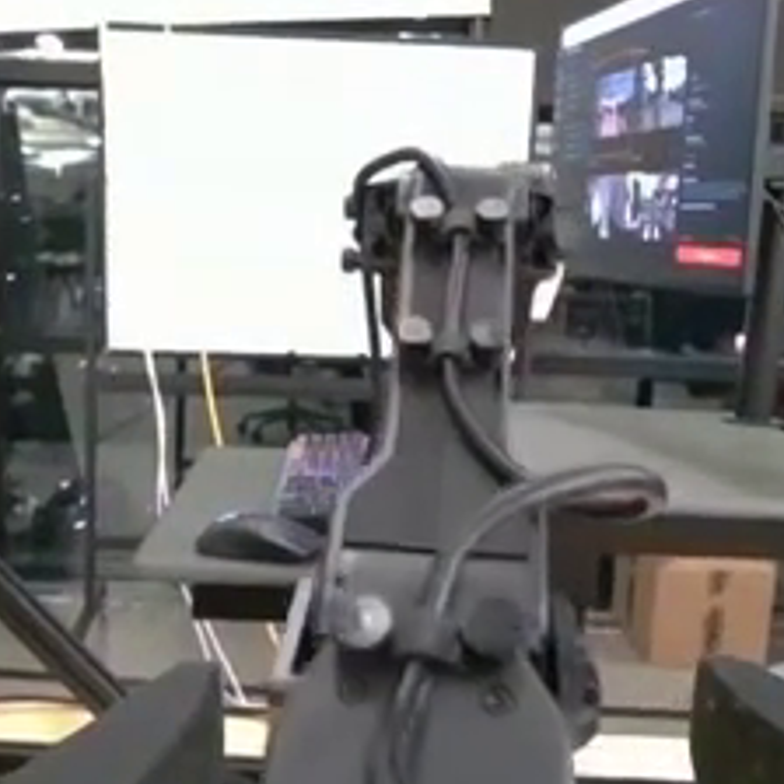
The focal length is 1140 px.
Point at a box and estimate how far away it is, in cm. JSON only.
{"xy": [705, 596], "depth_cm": 332.6}
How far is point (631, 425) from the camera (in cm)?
154.6
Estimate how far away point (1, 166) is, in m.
3.59
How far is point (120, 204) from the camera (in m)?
3.28
